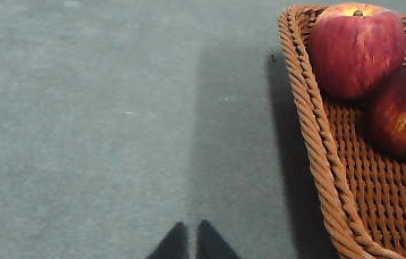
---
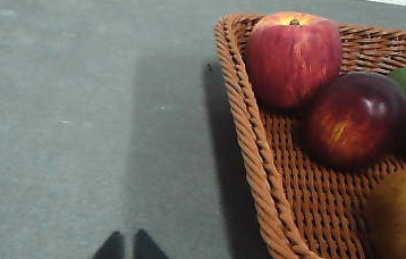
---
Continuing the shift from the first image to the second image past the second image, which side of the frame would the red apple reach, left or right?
Left
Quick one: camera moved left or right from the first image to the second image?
Right
